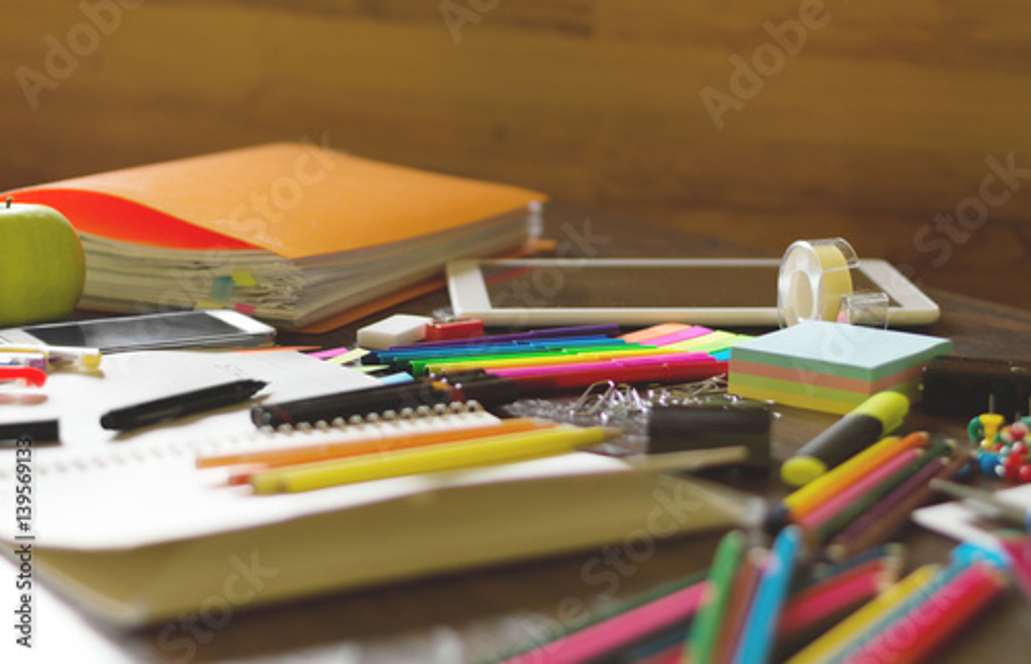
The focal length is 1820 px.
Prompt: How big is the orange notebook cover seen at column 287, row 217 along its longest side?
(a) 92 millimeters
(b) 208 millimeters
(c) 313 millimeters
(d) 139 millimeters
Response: c

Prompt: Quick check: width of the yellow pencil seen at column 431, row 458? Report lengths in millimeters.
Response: 8 millimeters

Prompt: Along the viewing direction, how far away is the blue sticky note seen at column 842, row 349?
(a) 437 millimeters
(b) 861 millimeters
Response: b

